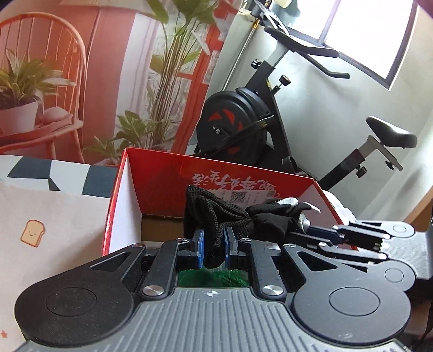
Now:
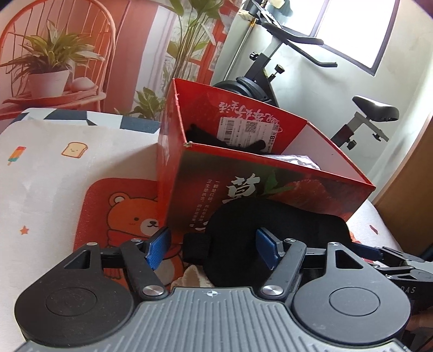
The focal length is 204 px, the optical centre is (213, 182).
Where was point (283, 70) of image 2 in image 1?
[288, 82]
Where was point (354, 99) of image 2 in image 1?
[367, 120]
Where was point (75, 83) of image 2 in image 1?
[46, 114]
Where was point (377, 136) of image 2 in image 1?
[390, 164]
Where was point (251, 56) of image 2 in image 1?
[253, 64]
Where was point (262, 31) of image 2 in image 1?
[266, 35]
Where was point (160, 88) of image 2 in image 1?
[145, 110]
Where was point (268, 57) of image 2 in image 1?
[272, 66]
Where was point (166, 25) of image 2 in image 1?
[147, 36]
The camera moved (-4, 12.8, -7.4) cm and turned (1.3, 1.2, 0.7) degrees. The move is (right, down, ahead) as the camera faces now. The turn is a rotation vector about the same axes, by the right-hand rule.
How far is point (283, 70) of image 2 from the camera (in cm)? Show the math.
Same point in image 1: (288, 82)
Lens distortion: too large to triangulate
Estimated depth ≈ 81.8 cm
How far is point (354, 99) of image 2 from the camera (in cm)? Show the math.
Same point in image 1: (367, 120)
Lens distortion: too large to triangulate
Estimated depth ≈ 64.1 cm
